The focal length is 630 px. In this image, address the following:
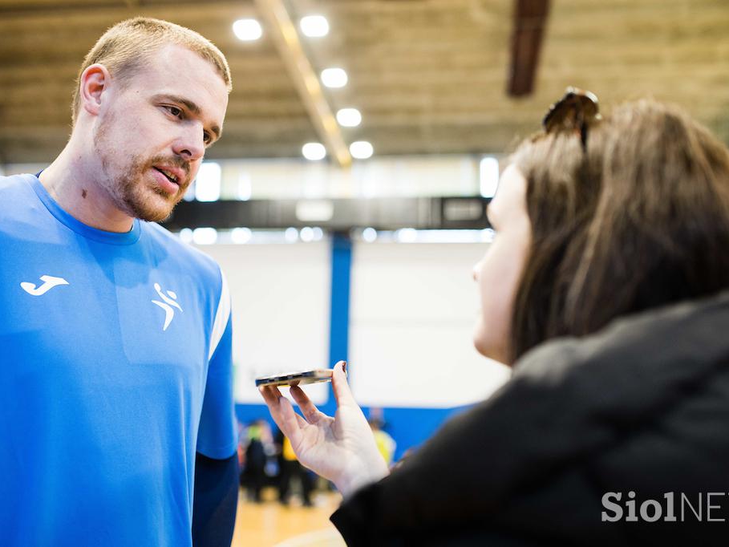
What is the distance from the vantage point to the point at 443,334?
38.2 feet

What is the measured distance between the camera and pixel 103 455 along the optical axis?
3.97 ft

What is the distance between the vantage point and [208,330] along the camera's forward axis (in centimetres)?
158

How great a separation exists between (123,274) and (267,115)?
31.2 ft

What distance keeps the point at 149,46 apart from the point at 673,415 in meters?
1.27

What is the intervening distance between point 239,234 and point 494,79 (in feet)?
18.8

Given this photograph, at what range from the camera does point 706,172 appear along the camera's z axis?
744 mm

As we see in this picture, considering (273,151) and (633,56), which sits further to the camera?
(273,151)

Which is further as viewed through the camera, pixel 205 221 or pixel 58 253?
pixel 205 221

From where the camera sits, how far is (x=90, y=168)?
136 cm

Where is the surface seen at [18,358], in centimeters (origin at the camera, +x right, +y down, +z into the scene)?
(-63, 16, 115)

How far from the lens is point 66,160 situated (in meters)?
1.39

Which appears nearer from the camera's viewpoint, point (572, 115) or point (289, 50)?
point (572, 115)

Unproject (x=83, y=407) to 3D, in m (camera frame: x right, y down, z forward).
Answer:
(-0.53, 0.25, 1.20)

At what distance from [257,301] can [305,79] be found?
5150 mm

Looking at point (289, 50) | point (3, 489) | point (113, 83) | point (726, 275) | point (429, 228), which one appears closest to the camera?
point (726, 275)

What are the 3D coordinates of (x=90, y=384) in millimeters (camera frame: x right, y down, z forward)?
(-528, 214, 1213)

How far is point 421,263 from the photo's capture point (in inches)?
462

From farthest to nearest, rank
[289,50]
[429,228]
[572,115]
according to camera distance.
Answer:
[429,228], [289,50], [572,115]

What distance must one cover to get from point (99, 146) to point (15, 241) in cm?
28

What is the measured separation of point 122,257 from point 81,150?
25 centimetres

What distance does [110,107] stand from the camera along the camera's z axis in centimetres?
138

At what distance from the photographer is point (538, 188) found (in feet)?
2.74
